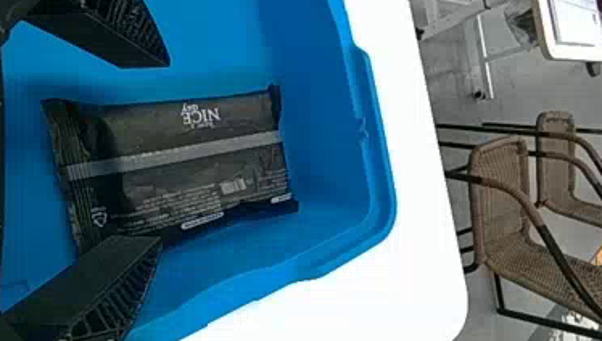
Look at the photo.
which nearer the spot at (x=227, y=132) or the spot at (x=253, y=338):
The spot at (x=227, y=132)
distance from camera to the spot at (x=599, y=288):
107.9 centimetres
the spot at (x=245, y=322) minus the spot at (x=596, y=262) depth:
-284.7 centimetres
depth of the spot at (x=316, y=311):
28.7 centimetres
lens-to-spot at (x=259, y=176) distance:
21.9 centimetres
